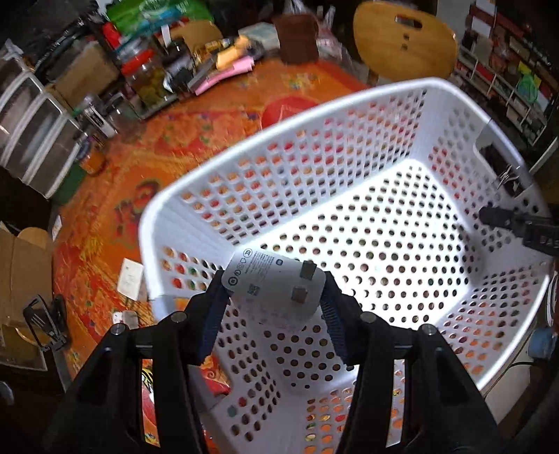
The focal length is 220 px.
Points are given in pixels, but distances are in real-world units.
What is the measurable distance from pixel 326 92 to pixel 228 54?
0.25 meters

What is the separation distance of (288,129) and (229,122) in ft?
0.80

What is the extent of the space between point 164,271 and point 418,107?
25.3 cm

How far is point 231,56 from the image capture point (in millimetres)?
377

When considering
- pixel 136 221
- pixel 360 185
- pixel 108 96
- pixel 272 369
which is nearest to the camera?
pixel 272 369

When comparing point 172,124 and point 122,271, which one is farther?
point 172,124

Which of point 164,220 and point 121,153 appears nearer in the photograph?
point 164,220

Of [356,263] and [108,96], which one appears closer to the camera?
[356,263]

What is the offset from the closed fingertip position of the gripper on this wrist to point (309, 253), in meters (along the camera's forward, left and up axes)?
(0.084, -0.039, 0.001)

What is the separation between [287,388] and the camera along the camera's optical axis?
161mm

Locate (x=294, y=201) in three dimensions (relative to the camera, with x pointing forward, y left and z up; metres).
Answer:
(0.205, -0.022, 0.017)

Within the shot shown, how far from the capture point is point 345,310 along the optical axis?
0.261 feet

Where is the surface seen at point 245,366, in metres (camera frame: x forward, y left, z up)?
(0.138, 0.021, -0.114)

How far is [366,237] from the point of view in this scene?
0.683 ft

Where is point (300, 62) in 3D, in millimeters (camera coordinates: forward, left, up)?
(371, -62, 341)

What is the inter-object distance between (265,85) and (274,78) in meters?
0.03

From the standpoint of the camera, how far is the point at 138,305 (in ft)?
0.80

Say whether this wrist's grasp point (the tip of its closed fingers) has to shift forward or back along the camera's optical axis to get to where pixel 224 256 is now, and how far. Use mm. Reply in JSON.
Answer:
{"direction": "forward", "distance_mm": 78}

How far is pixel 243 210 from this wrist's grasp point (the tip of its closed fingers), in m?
0.07

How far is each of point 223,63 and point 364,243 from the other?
44.8cm

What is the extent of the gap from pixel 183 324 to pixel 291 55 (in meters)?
0.49

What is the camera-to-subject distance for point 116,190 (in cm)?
34.4

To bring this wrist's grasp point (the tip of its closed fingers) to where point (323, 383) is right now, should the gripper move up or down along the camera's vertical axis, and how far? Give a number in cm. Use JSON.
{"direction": "down", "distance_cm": 12.4}

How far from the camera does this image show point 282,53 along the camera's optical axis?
14.51 inches

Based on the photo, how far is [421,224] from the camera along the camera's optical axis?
0.20m

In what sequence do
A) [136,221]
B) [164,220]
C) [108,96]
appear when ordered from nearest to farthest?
[164,220] → [136,221] → [108,96]

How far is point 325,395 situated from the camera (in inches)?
5.89
